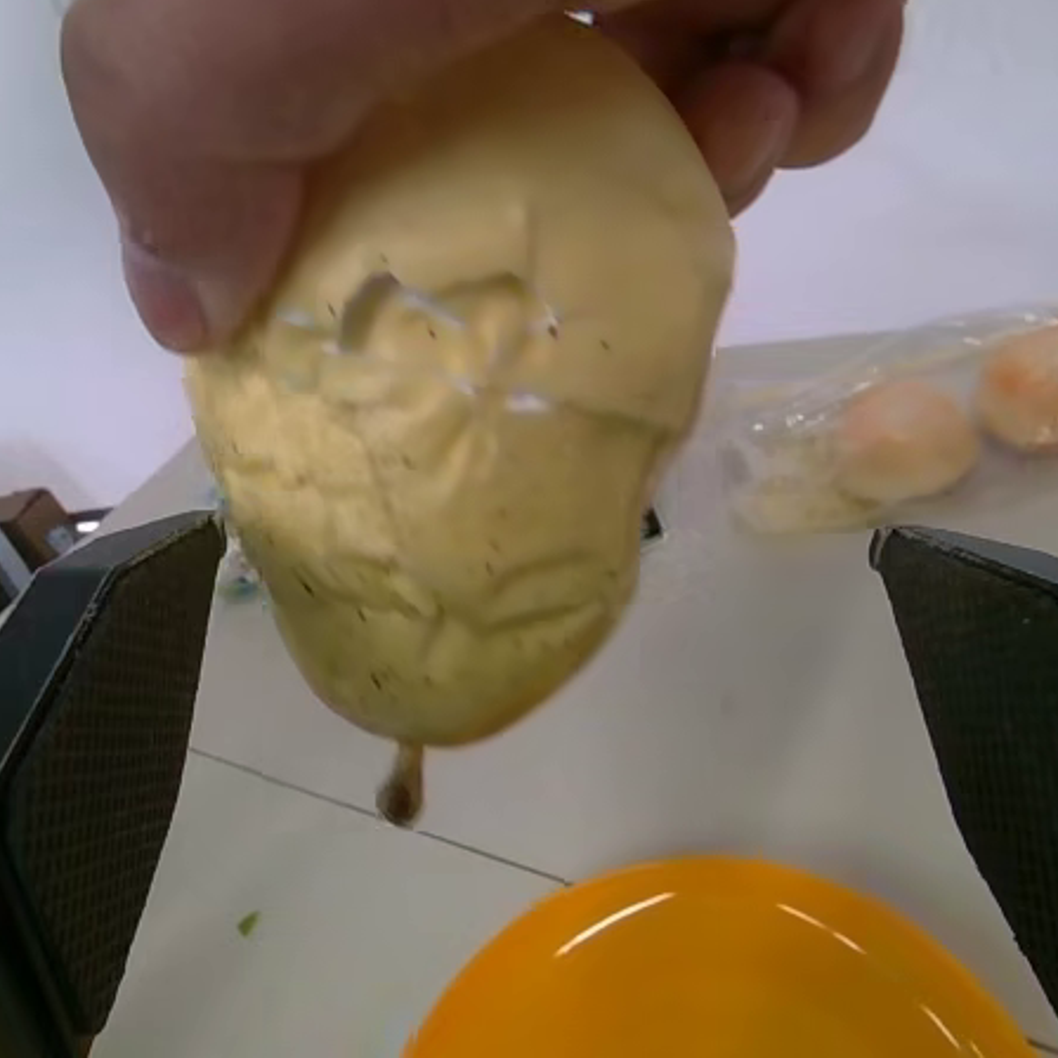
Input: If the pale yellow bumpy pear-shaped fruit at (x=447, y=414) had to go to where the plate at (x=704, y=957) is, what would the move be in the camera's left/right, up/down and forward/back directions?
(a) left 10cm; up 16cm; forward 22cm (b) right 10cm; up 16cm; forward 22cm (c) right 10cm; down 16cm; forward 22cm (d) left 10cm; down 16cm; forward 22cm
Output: (c) right 10cm; down 16cm; forward 22cm
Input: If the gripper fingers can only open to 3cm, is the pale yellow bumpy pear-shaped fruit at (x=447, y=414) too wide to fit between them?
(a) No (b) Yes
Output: (b) Yes
